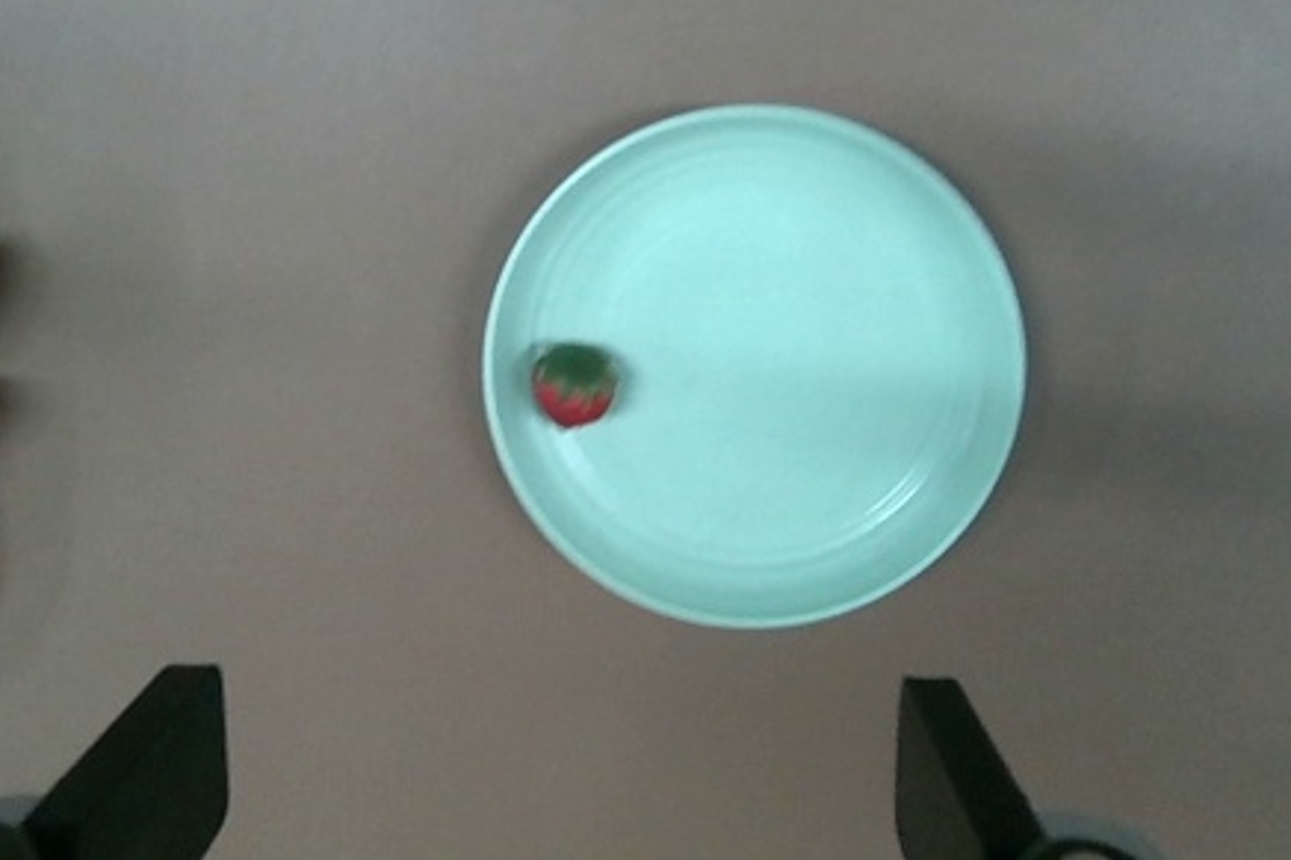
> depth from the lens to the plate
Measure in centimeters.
43.8cm.
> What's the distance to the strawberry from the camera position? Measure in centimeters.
43.3cm.
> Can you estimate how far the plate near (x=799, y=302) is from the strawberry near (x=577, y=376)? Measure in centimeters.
8.9cm.
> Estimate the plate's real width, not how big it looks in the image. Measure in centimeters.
19.9cm.
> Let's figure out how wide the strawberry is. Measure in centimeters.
3.1cm.
